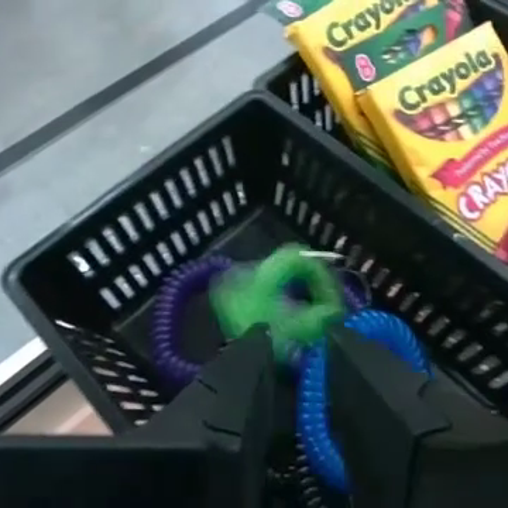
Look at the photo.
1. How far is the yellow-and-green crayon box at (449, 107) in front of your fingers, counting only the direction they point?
8.7 cm
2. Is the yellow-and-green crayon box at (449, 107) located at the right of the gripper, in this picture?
Yep
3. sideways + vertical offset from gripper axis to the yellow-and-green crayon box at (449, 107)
Right by 6.3 cm / up by 5.0 cm
